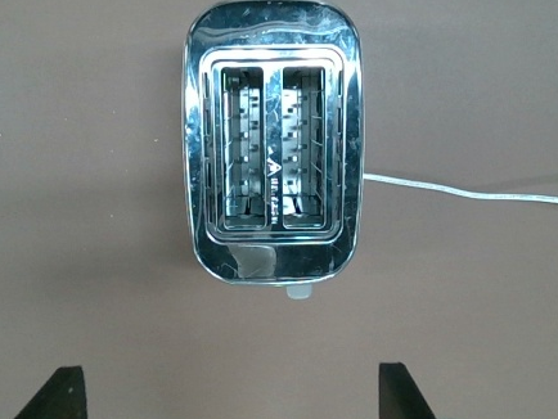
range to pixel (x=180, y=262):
63.2cm
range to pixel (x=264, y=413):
67.8cm
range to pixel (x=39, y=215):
61.3cm
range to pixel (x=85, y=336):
64.8cm
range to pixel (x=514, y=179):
62.4cm
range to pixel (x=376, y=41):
58.4cm
